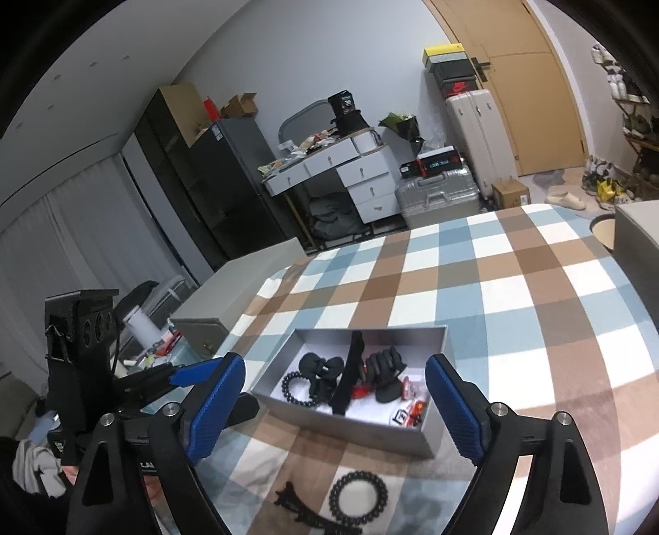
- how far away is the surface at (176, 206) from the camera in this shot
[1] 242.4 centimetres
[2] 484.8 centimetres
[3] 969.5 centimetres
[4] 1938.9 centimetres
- [1] 242.4 centimetres
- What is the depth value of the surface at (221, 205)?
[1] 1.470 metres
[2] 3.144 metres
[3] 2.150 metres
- [3] 2.150 metres
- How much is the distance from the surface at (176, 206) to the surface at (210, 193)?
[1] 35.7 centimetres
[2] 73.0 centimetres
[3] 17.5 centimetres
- [2] 73.0 centimetres
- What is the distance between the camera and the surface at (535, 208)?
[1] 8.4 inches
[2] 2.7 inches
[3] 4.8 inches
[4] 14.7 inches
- [4] 14.7 inches
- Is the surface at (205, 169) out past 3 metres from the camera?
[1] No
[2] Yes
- [1] No
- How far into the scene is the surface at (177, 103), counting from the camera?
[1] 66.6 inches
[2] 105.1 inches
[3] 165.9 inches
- [1] 66.6 inches
